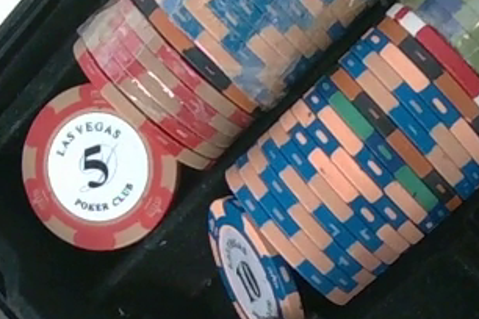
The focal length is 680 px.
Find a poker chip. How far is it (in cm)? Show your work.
Position in the image: (97, 158)
Endpoints: (38, 115), (152, 229)
Span in the image = sqrt((152 - 38)^2 + (229 - 115)^2) = 161 px
Physical span: about 3.9 cm
Distance = focal length * physical span / span in the image = 680 * 3.9 / 161 = 16.5 cm
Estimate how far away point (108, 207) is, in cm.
16.2
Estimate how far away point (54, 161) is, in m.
0.163
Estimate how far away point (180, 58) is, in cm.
13.1
